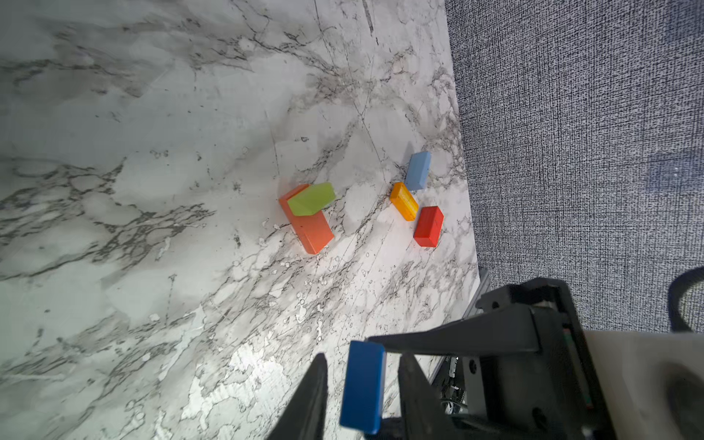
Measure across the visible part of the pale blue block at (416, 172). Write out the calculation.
Actual span ≈ 6.3 cm
Opposite edges: (413, 190), (421, 151)
Apparent span = √((421 − 413)² + (190 − 151)²) = 40 px
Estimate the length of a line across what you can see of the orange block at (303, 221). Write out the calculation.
Actual span ≈ 3.2 cm
Opposite edges: (293, 227), (322, 211)
Apparent span = √((322 − 293)² + (227 − 211)²) = 33 px
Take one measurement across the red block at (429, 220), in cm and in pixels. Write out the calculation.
Actual span ≈ 6.6 cm
Opposite edges: (424, 246), (433, 206)
Apparent span = √((433 − 424)² + (246 − 206)²) = 41 px
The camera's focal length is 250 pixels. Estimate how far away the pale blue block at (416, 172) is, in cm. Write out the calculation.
Distance from the camera = focal length × actual span ÷ apparent span = 250 × 6.3 ÷ 40 = 39.4 cm
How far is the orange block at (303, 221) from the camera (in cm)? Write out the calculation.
Distance from the camera = focal length × actual span ÷ apparent span = 250 × 3.2 ÷ 33 = 24.2 cm
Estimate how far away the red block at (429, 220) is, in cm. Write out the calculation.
Distance from the camera = focal length × actual span ÷ apparent span = 250 × 6.6 ÷ 41 = 40.2 cm
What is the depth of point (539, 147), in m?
0.550
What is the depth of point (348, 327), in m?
0.298
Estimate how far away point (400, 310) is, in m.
0.383
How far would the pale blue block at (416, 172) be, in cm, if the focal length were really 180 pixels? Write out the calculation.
Distance from the camera = focal length × actual span ÷ apparent span = 180 × 6.3 ÷ 40 = 28.4 cm
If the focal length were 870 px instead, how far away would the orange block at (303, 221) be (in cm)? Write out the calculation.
Distance from the camera = focal length × actual span ÷ apparent span = 870 × 3.2 ÷ 33 = 84.4 cm
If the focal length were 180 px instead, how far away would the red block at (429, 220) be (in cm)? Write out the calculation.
Distance from the camera = focal length × actual span ÷ apparent span = 180 × 6.6 ÷ 41 = 29.0 cm
